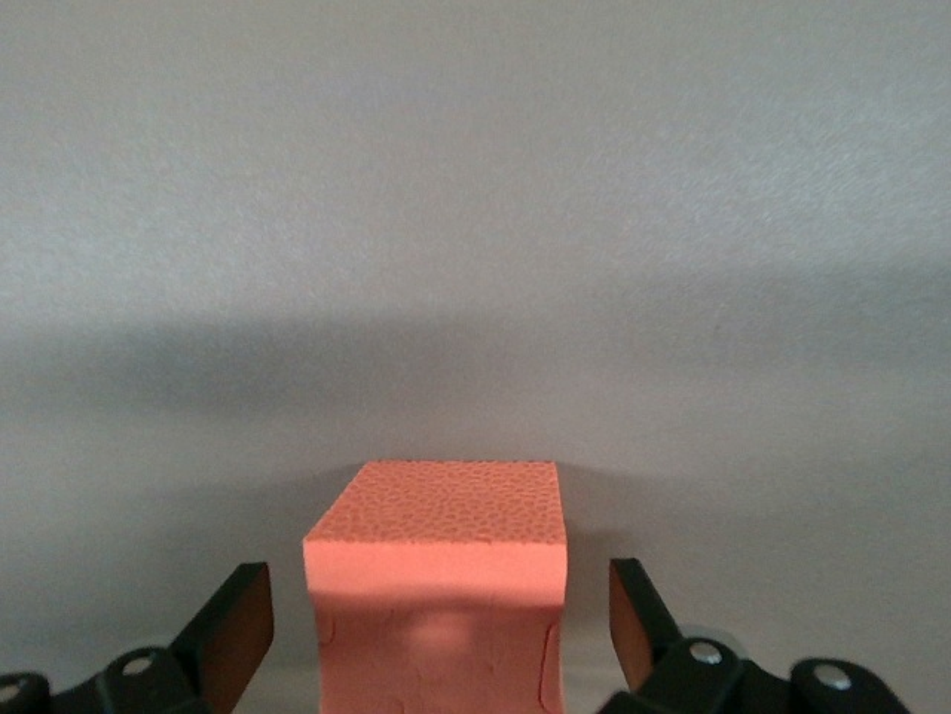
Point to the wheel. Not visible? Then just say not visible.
not visible

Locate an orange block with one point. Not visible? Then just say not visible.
(437, 595)

